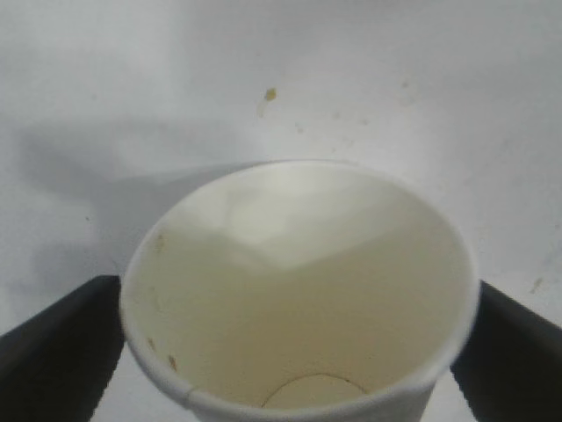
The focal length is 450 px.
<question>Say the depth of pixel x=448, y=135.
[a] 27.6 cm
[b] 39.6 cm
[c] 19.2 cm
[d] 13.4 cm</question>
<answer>[d] 13.4 cm</answer>
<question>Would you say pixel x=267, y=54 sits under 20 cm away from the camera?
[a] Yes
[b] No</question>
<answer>[a] Yes</answer>
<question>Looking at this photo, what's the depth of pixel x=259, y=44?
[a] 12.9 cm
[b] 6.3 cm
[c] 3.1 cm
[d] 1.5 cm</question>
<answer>[a] 12.9 cm</answer>
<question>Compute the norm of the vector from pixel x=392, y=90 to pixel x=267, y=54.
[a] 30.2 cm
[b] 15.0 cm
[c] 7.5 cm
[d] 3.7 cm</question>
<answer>[d] 3.7 cm</answer>
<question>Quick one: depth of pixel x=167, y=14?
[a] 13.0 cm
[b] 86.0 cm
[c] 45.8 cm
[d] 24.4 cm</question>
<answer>[a] 13.0 cm</answer>
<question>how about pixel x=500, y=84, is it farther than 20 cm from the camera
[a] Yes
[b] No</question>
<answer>[b] No</answer>
